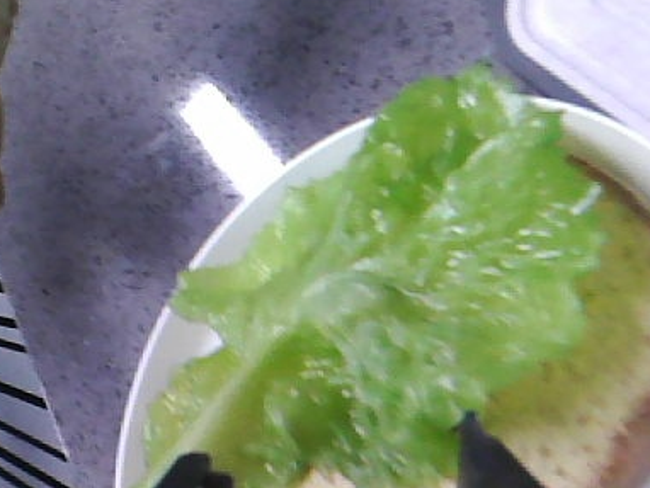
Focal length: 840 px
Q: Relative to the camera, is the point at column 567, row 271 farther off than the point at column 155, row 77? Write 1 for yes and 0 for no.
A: 0
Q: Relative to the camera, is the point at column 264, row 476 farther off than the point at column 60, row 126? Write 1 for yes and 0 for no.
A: 0
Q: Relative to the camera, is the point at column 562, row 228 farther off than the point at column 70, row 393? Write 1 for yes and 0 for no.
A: 0
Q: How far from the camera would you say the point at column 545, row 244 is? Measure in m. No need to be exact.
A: 0.18
